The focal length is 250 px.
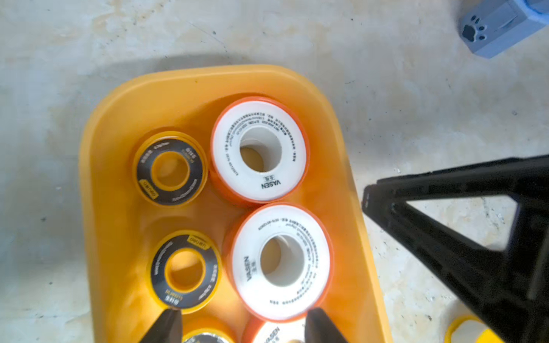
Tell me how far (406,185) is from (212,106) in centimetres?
13.2

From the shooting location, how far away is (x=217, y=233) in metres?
0.204

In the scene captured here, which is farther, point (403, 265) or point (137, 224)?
point (403, 265)

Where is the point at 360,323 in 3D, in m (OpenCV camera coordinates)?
(0.055, 0.092, 0.169)

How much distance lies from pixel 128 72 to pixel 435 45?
1.090ft

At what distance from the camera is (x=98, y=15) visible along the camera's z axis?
213 mm

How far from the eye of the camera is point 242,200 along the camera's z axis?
17.3cm

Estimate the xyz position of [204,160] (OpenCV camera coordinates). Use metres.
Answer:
(-0.056, -0.008, 0.193)

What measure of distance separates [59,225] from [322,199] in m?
0.197

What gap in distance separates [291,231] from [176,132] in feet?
0.356

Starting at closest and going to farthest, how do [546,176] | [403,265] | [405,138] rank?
[546,176] → [403,265] → [405,138]

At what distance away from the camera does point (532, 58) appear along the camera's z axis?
354 millimetres

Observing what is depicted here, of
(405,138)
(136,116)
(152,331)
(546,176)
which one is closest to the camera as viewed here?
(152,331)

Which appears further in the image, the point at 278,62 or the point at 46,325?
the point at 278,62

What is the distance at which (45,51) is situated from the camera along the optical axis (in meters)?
0.195

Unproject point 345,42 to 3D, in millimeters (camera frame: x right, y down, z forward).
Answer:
(74, -128, 281)

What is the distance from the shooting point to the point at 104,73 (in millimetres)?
206

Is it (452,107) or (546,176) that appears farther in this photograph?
(452,107)

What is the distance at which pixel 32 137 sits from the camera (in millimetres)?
181

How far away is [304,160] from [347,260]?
7.0cm

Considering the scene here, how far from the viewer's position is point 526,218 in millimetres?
93

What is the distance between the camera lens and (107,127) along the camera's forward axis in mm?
145

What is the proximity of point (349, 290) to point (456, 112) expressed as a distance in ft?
0.780
